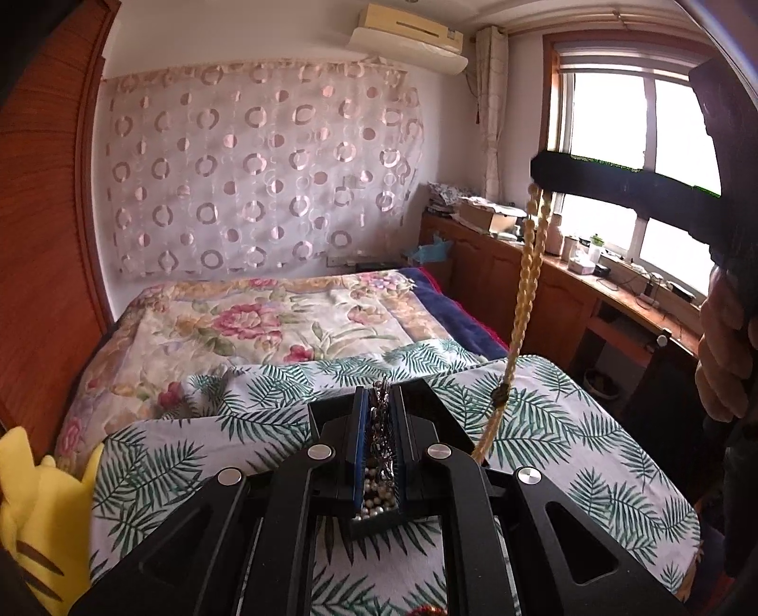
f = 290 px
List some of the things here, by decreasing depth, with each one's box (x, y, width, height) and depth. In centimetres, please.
- blue plastic bag: [405, 233, 48, 32]; 188.1 cm
- beige curtain: [94, 59, 329, 221]; 161.7 cm
- cardboard box: [458, 197, 68, 36]; 161.1 cm
- floral bedspread: [55, 271, 395, 203]; 83.6 cm

